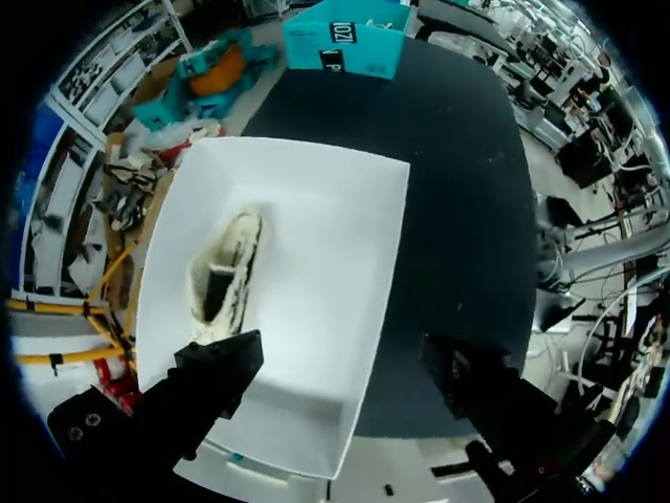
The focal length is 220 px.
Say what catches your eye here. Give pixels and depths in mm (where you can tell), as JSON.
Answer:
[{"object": "white box", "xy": [345, 200], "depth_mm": 339}, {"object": "dark shoe", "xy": [226, 274]}]

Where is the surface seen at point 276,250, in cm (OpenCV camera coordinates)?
(-10.1, -1.1, 34.1)

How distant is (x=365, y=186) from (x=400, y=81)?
0.415 meters

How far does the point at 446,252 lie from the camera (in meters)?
0.352

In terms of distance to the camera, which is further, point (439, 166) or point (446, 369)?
point (439, 166)

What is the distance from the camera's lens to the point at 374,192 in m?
0.295

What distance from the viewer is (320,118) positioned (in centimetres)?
39.8

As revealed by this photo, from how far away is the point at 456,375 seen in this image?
0.070m

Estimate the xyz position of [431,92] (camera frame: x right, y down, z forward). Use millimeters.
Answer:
(239, -435, 426)

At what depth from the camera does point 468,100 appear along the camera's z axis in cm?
43.0

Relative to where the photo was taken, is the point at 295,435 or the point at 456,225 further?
the point at 456,225

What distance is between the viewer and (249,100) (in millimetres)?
1359

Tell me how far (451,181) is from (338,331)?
1.130ft

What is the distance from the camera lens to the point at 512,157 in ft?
1.305

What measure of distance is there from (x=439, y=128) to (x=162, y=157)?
1.706 m

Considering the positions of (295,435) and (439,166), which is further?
(439,166)

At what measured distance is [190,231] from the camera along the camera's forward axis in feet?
0.946

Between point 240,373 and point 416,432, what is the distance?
1.276 ft
